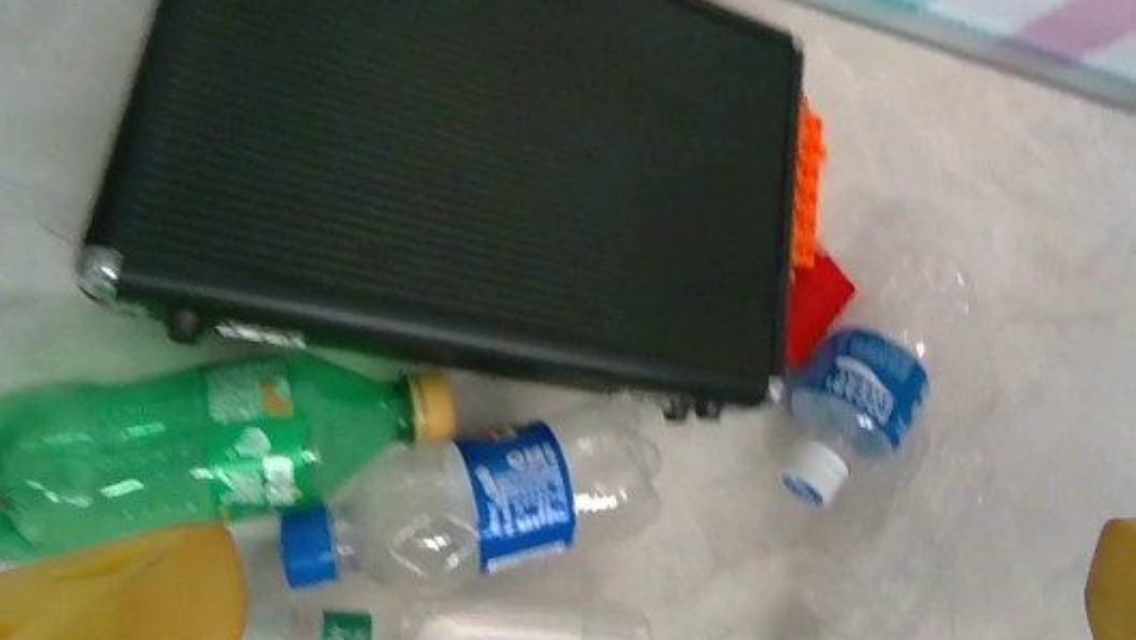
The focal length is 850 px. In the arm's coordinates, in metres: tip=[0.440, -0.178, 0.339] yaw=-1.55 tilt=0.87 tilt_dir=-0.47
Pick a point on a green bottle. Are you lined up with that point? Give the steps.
Green bottle: pixel (91, 462)
Spot straight below the gripper: (310, 517)
Offset right in the image ≈ -0.075 m
Offset up in the image ≈ 0.019 m
Image right, in the arm's axes = (cos(yaw), sin(yaw)) = (cos(-1.55), sin(-1.55)) = (0.021, -1.000)
Image up, in the arm's axes = (-sin(yaw), cos(yaw)) = (1.000, 0.021)
Move = offset right · image right + offset up · image up = -0.075 · (0.021, -1.000) + 0.019 · (1.000, 0.021) = (0.017, 0.075) m
New position = tip + move = (0.440, -0.178) + (0.017, 0.075) = (0.457, -0.103) m
Length of the move = √(0.017² + 0.075²) = 0.077 m
Lined up (within 0.02 m)? 0.077 ≥ 0.02, so no
